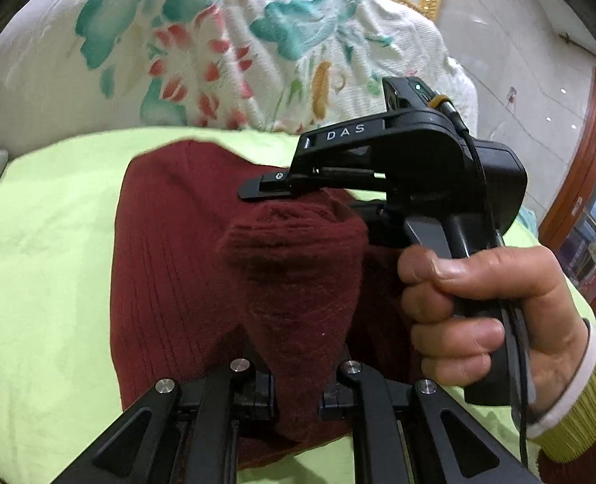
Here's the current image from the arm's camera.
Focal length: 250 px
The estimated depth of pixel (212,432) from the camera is 4.6 centimetres.
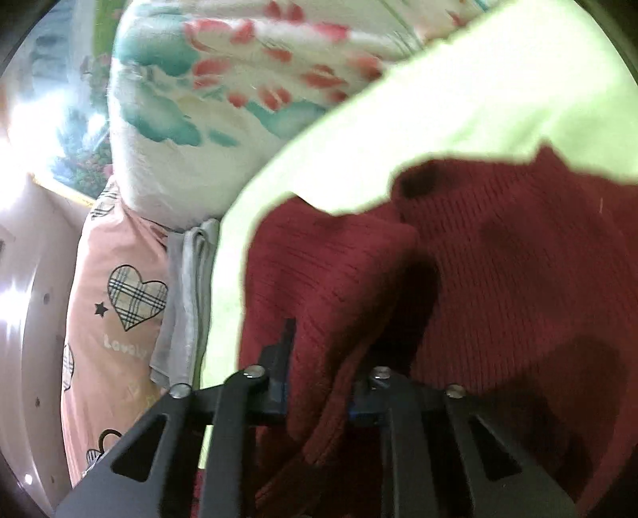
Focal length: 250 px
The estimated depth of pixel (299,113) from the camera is 28.0 centimetres.
